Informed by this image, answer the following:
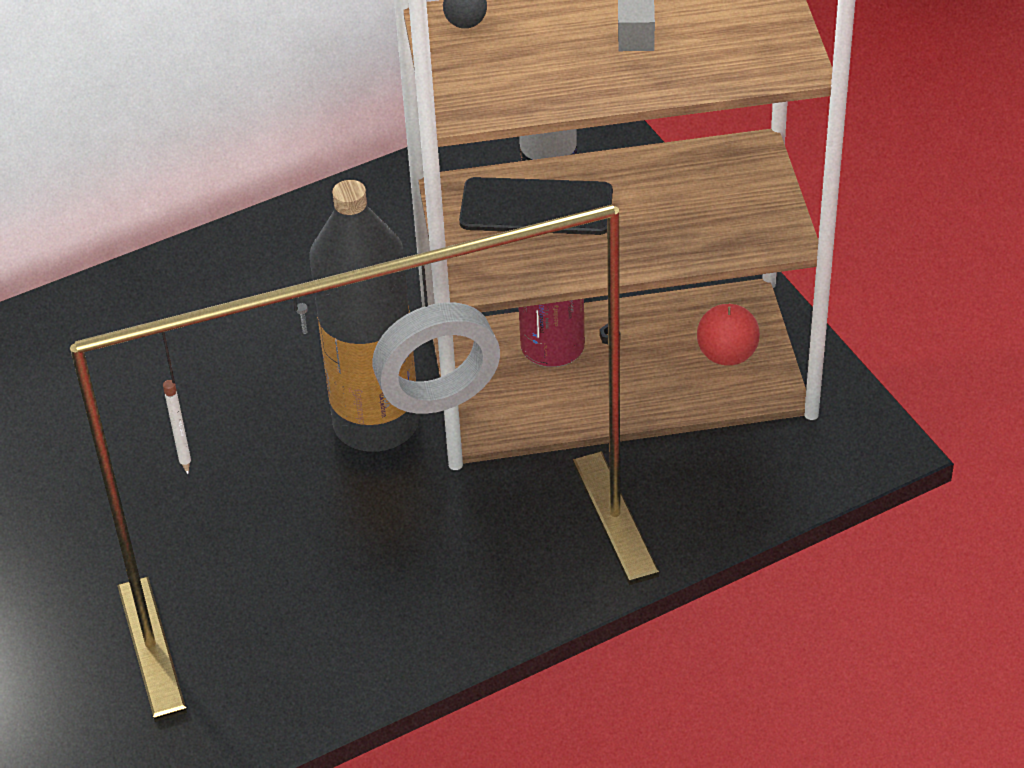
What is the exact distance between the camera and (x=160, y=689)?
2.137 meters

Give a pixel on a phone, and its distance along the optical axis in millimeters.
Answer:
(531, 203), 2245 millimeters

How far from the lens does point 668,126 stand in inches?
144.65

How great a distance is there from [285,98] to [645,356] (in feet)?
1.759

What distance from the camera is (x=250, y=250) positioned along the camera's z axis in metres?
2.542

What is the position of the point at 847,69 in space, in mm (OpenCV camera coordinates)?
(288, -270, 2018)

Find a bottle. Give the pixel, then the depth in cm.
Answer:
[360, 321], 220.3 cm

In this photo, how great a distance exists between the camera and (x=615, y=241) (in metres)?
1.987

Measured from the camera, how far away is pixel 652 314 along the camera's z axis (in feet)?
8.007

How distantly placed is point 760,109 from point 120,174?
4.586ft

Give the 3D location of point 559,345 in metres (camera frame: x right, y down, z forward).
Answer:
(0.048, -0.039, 2.367)

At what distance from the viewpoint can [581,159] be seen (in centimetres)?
229.7

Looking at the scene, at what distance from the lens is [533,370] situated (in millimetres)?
2393

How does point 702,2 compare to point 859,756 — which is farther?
point 859,756

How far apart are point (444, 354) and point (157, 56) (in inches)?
21.30

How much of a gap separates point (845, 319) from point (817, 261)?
1.199 meters

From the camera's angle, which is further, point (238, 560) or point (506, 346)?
point (506, 346)

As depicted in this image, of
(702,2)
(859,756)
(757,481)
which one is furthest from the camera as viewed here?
(859,756)

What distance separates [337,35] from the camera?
2.602m
